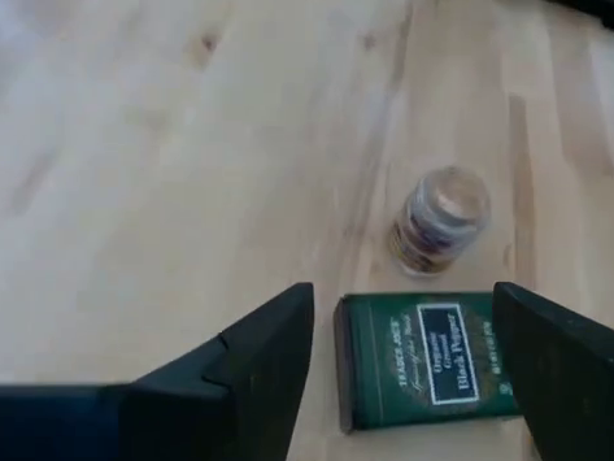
the small jar at (439, 222) sideways correction: right by 2 cm
pre-approach gripper alignment for the flat green tin at (426, 357): right by 1 cm, down by 6 cm
the small jar at (439, 222) along-axis offset from the fingertips: 9 cm
